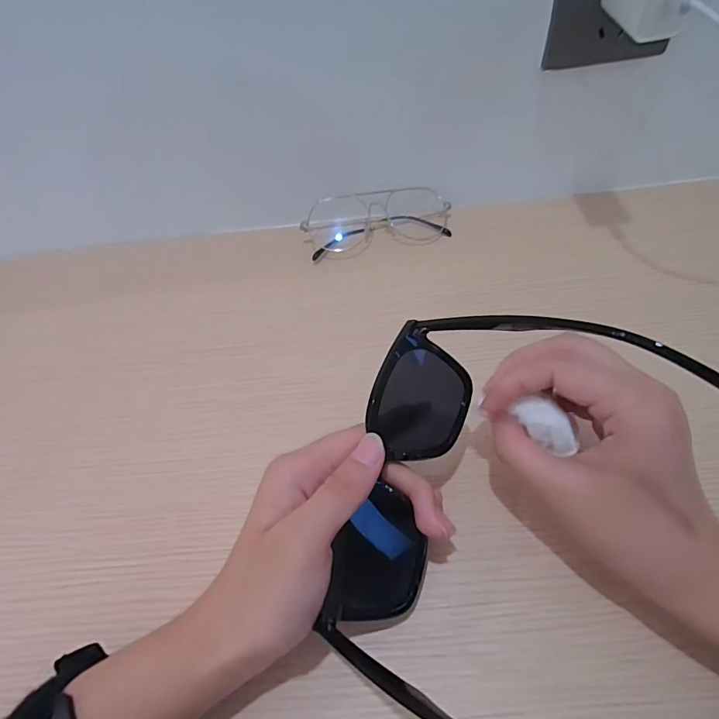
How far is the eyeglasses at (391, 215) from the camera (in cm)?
40.4
